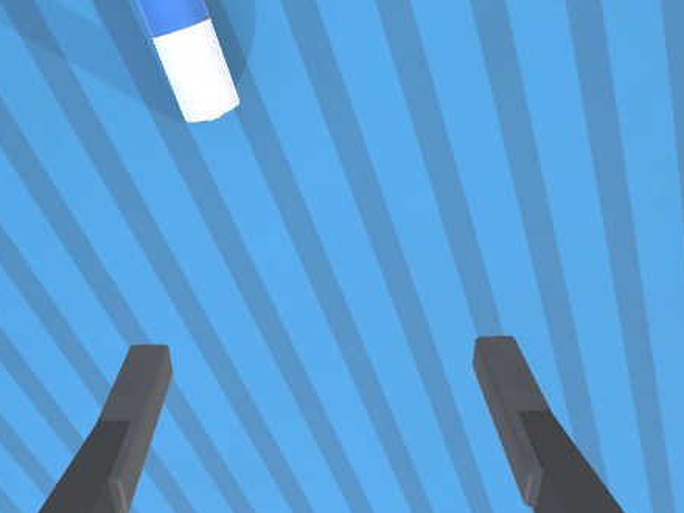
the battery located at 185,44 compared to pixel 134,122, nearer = the battery located at 185,44
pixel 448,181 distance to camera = 16.9 centimetres
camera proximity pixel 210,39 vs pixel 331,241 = pixel 210,39
